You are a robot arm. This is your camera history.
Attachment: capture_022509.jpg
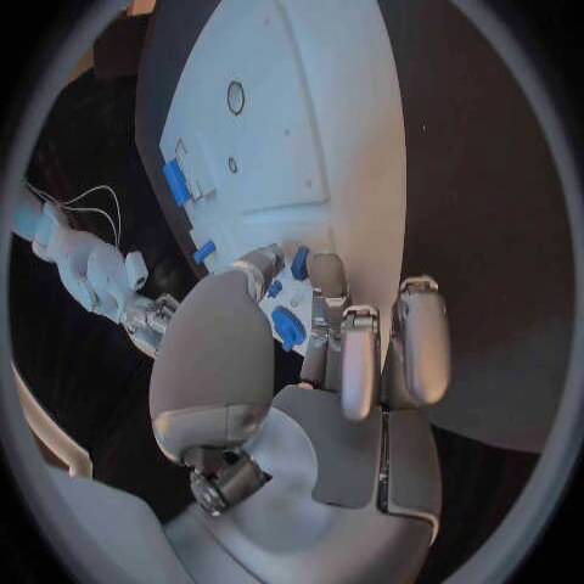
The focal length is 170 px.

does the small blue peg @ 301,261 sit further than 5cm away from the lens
Yes
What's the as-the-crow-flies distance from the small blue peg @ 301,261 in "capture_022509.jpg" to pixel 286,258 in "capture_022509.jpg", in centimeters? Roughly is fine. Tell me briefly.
I'd say 3cm.
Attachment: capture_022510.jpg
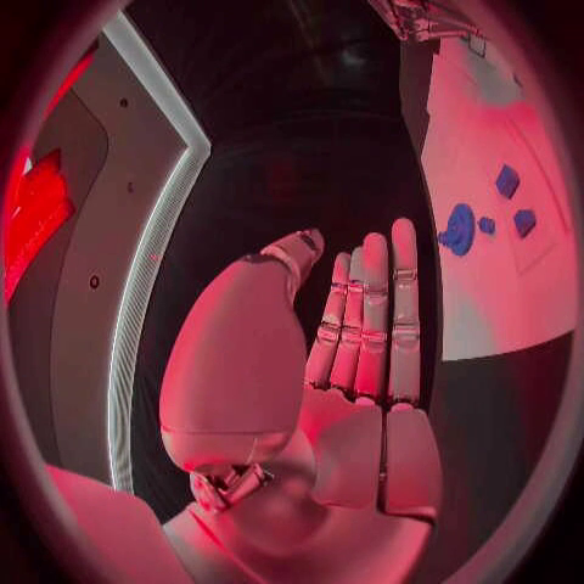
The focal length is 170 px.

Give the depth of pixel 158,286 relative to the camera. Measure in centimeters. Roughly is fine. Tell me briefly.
Depth: 122cm.
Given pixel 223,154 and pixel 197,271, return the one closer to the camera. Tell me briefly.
It looks like pixel 197,271 is nearer.
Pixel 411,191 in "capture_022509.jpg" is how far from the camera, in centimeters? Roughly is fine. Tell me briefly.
7cm.
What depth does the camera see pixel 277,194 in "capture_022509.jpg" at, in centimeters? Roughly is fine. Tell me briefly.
That's 12cm.
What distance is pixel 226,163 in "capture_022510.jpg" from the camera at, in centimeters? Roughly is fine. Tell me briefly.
Estimated at 110cm.
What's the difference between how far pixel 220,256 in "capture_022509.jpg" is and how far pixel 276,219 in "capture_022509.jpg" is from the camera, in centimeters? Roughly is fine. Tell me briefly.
Approximately 12cm.
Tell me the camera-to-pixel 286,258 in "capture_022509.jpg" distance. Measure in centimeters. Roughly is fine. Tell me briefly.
15cm, roughly.
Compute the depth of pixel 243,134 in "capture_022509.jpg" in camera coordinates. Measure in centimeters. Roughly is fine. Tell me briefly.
About 10cm from the camera.
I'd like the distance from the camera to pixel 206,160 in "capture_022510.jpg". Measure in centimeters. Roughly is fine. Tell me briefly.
The camera is 129cm from pixel 206,160 in "capture_022510.jpg".
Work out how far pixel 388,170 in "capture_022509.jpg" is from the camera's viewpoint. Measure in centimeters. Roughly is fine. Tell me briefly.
It's roughly 7cm from the lens.
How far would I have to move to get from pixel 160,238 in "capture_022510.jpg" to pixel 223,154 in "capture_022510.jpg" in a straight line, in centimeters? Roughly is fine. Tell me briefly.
approx 84cm
